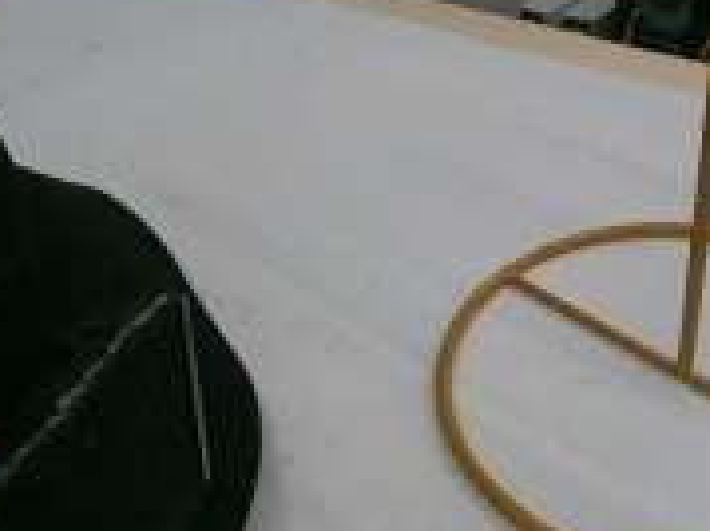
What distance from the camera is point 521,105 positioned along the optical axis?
1.405 ft

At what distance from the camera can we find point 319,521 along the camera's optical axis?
0.811 feet

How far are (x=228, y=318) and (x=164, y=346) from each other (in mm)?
240

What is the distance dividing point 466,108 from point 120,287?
220mm

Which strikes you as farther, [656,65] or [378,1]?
[378,1]

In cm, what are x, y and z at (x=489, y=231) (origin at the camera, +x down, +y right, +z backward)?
(-1.4, 5.5, -34.6)

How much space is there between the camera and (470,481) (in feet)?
0.816

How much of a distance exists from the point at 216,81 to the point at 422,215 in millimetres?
191

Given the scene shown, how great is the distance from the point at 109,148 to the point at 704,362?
310mm

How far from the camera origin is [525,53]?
47.5cm

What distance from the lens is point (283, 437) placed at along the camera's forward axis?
10.84 inches

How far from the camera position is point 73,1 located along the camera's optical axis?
2.103 feet

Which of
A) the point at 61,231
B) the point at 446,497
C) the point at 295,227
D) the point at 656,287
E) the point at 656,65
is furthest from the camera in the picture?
the point at 656,65

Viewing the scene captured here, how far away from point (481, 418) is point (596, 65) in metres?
0.259

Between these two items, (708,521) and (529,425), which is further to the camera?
(529,425)

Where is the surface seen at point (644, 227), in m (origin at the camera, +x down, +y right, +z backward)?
(-0.015, 0.114, -0.326)

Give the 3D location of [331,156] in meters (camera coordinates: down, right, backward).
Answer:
(-0.051, -0.009, -0.413)

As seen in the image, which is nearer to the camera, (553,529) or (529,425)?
(553,529)

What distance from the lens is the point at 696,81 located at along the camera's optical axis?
16.72 inches

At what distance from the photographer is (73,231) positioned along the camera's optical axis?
0.286m

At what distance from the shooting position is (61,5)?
24.96 inches

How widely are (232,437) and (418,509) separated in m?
0.060

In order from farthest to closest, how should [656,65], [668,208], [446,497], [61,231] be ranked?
[656,65] > [668,208] > [61,231] > [446,497]
